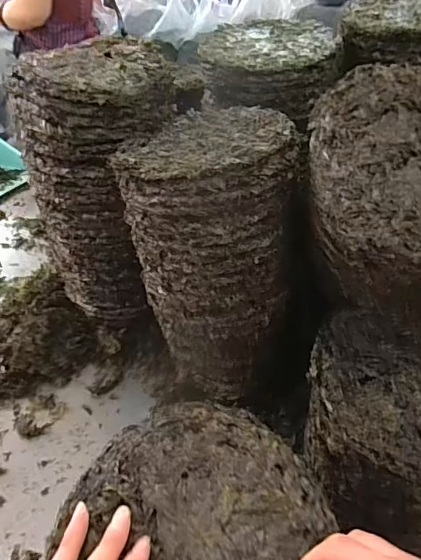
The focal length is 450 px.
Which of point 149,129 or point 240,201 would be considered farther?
point 149,129

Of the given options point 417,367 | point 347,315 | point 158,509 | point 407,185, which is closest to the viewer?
point 158,509

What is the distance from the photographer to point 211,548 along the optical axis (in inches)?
12.50

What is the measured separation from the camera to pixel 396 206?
385 millimetres

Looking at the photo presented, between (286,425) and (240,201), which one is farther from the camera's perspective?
(286,425)

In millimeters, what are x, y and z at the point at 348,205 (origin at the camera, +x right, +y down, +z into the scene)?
(125, -68, 404)

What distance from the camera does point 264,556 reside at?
312mm

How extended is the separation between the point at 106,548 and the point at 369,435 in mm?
237

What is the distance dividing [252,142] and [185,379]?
14.01 inches

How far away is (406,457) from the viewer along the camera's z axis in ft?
1.275

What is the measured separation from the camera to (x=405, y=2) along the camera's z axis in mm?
693

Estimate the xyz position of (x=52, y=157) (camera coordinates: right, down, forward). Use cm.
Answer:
(-19.7, -15.3, 55.0)

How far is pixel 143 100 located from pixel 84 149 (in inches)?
3.64

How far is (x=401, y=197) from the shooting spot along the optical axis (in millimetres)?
385

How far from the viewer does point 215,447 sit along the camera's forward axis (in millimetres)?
358

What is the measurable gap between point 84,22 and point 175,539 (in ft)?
5.082

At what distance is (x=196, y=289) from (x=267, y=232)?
10.3 centimetres

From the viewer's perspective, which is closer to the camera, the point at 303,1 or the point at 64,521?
the point at 64,521

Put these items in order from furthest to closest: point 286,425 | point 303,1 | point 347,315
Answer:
point 303,1
point 286,425
point 347,315

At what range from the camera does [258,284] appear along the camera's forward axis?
1.614ft

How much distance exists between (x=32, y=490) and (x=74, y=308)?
30.2cm

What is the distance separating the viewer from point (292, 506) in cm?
32.6

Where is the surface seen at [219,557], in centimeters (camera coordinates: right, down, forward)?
(0.6, 19.1, 31.4)
